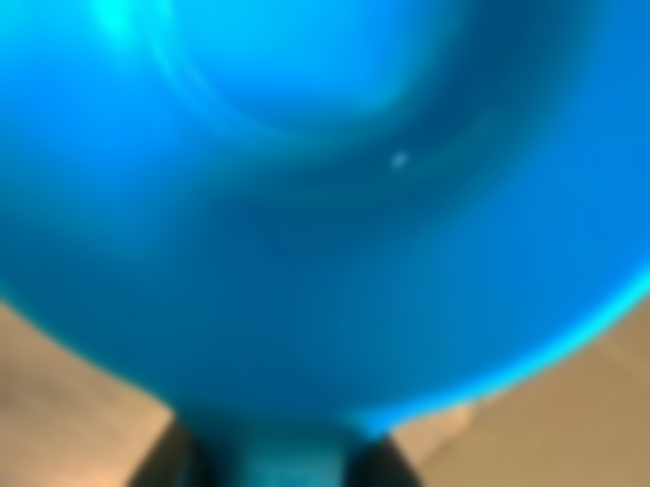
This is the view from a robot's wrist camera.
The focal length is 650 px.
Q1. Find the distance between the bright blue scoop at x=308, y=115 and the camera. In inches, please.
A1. 4.0 in

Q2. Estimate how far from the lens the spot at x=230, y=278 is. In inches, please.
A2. 3.5 in

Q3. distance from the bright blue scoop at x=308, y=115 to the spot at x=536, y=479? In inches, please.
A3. 29.7 in

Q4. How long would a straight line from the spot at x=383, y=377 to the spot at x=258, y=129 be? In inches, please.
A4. 1.8 in

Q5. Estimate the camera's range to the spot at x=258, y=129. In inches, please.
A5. 4.0 in

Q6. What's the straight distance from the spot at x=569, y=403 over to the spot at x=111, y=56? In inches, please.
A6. 31.3 in

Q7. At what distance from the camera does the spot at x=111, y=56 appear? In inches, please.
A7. 3.6 in

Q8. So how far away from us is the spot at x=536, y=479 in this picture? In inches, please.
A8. 29.8 in

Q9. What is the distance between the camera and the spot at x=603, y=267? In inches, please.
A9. 2.7 in

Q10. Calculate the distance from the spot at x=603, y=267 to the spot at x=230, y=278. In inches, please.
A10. 1.8 in

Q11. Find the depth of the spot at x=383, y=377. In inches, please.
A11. 3.0 in

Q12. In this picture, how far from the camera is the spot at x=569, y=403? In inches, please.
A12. 31.0 in

